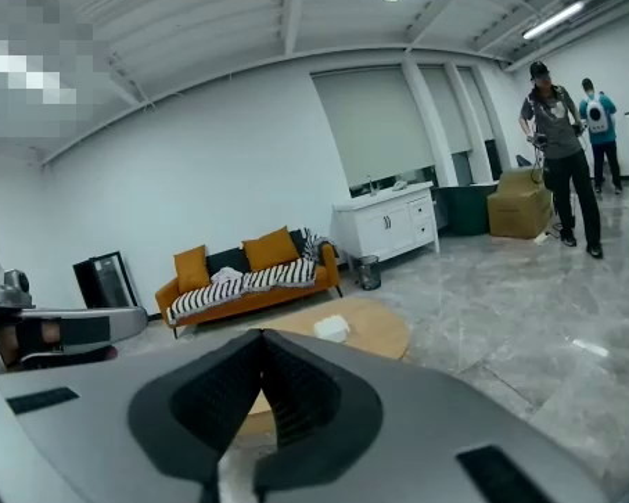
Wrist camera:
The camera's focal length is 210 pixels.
[INFO] nearest to cam (the box seen at (330, 326)|the surface at (194, 50)): The box seen at (330, 326)
[INFO] est. distance the box seen at (330, 326) to the surface at (136, 237): 245 cm
[INFO] lens-to-surface at (107, 284) distance: 167 cm
[INFO] depth to the surface at (161, 150): 180 cm
[INFO] closer: the surface at (78, 298) or the surface at (79, 155): The surface at (79, 155)
[INFO] dist the surface at (78, 298) to the surface at (161, 150): 240 cm
[INFO] sensor-to-surface at (136, 237) distance: 190 cm
